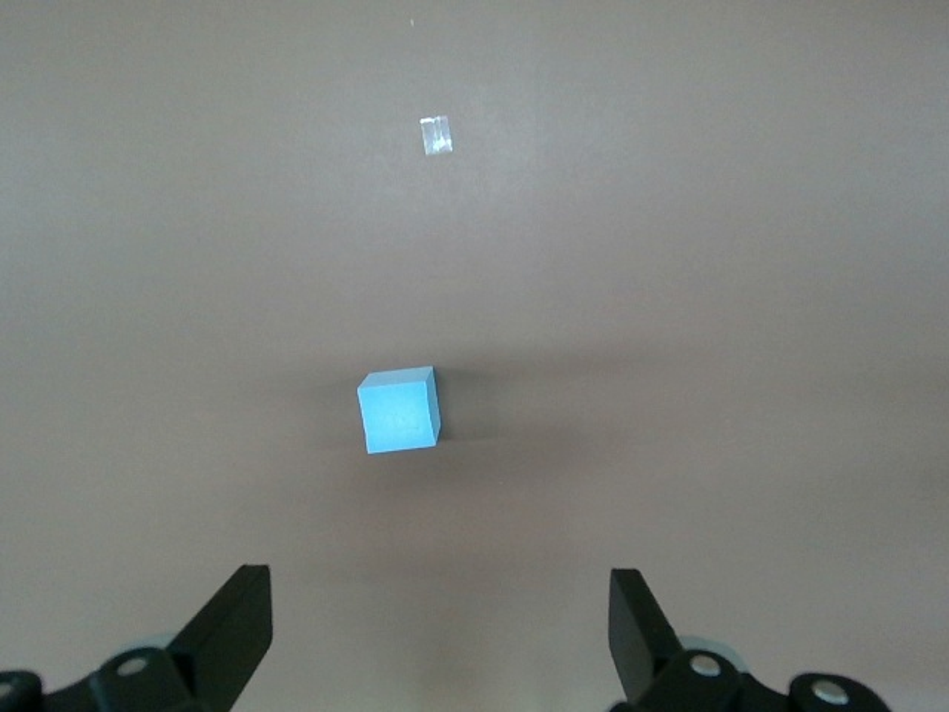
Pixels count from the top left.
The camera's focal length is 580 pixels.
What's the left-right separation from the fingertips to the blue block near (396, 399) in mm? Reply in plain English.
The left/right gap between the gripper fingers and the blue block near (396, 399) measures 61 millimetres to the left.
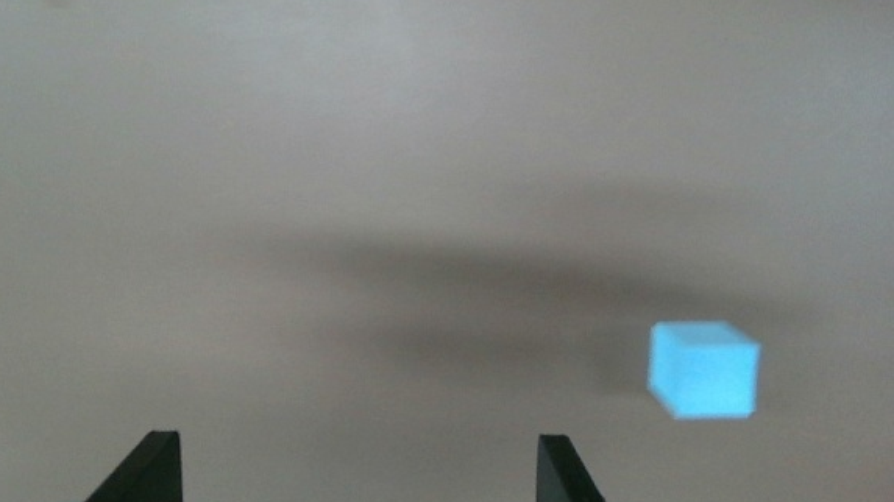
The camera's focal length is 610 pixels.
What's the left-right separation from the fingertips to the blue block near (704, 362) in mm? Reply in plain English.
The left/right gap between the gripper fingers and the blue block near (704, 362) measures 261 millimetres to the right.
